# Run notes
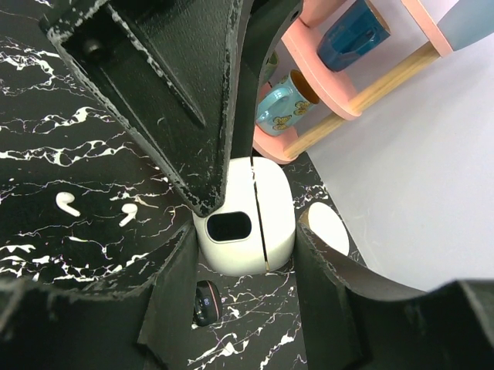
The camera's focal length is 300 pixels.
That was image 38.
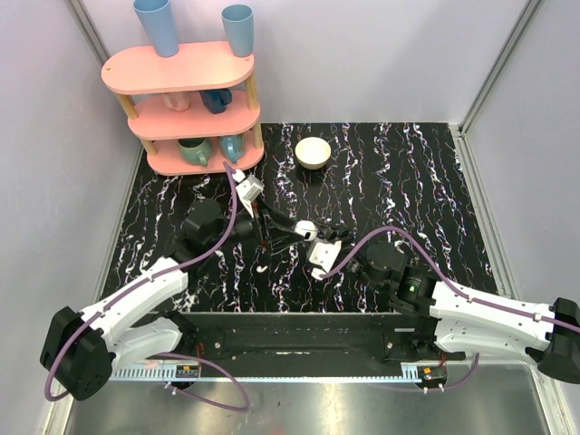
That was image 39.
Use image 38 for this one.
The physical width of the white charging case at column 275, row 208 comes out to 0.043m.
